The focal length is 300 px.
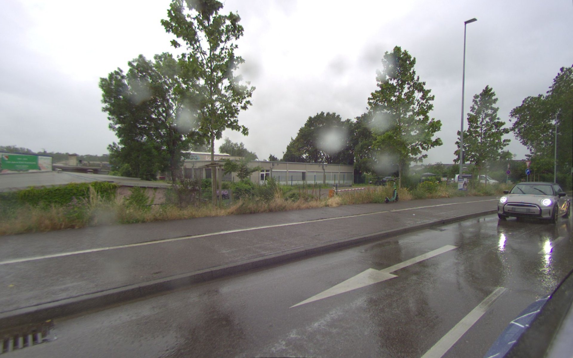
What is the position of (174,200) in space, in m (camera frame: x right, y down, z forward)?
(-3.50, 0.79, 9.56)

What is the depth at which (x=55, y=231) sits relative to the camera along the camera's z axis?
6.29 meters

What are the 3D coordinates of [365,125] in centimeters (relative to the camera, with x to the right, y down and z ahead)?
(1694, -998, 6079)

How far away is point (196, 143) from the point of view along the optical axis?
4004 cm

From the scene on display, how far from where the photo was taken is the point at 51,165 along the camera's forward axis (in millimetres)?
45268

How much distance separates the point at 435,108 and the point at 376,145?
154 inches

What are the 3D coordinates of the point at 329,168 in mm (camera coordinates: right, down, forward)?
(9214, -1443, 58727)

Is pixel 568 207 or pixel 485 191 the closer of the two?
pixel 568 207

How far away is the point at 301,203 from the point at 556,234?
24.8 feet

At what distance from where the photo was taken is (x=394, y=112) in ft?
59.4

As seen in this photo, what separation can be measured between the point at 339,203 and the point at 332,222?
4.61m

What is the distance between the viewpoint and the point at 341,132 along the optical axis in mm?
69029

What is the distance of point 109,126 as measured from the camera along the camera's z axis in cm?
3126

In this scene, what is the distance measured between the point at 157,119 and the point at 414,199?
2637cm

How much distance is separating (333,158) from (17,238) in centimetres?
7671

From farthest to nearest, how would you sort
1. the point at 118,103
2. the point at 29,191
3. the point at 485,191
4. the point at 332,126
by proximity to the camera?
the point at 332,126, the point at 118,103, the point at 485,191, the point at 29,191

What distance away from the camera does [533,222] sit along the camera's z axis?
10.4 m

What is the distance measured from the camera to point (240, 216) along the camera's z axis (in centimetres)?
883

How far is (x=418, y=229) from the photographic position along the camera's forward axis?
8626mm

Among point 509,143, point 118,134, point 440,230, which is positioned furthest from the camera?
point 118,134

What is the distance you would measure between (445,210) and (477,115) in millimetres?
17467

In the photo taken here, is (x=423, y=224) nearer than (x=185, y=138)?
Yes
